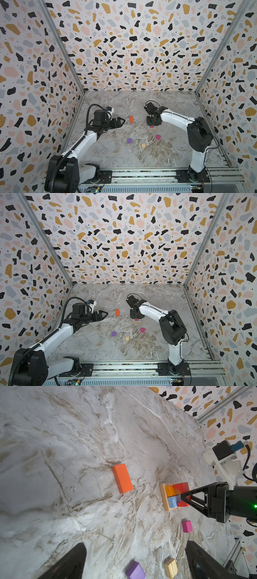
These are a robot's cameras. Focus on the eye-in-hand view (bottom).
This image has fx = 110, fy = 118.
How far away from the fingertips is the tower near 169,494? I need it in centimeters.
24.1 centimeters from the fingertips.
